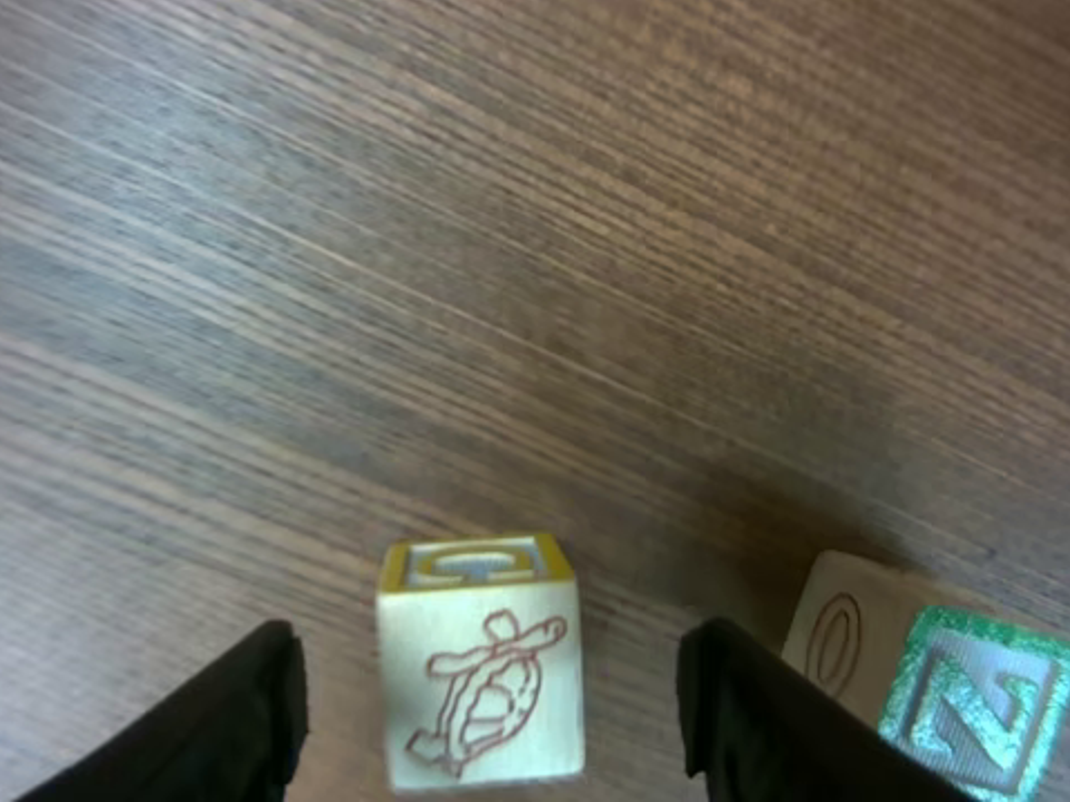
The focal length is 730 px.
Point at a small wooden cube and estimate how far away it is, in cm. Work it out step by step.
Position in the image: (481, 624)
Endpoints: (384, 668), (582, 654)
Apparent span = √((582 - 384)² + (668 - 654)²) = 198 px
Real span ≈ 3.0 cm
Depth = focal length · real span / apparent span = 730 · 3.0 / 198 = 11.1 cm
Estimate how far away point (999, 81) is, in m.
0.14
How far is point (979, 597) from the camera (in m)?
0.15
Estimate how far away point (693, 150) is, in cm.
13.7
